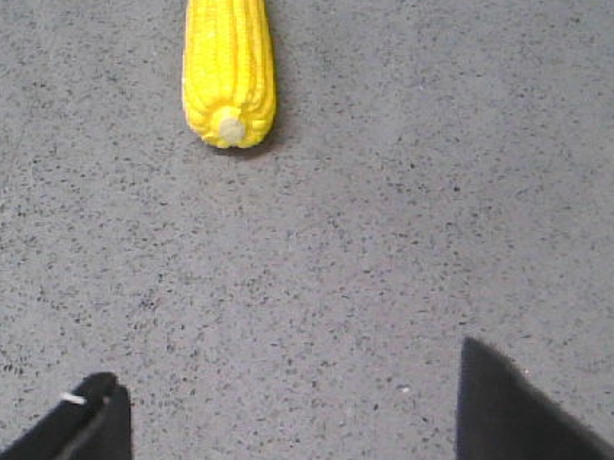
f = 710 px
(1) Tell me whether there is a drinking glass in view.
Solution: No, there isn't
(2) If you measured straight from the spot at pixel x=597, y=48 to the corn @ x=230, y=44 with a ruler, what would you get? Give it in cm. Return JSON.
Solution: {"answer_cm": 23.7}
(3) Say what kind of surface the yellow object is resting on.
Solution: A speckled grey surface
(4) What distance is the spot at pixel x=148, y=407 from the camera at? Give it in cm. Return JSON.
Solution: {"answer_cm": 29.8}
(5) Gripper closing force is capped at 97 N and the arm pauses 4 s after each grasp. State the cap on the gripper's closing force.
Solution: 97 N
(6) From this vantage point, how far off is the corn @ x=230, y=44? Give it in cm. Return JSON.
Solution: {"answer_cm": 37.7}
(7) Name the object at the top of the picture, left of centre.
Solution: It is a yellow ear of corn, probably a toy.
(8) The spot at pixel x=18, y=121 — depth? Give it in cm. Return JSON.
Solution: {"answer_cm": 40.2}
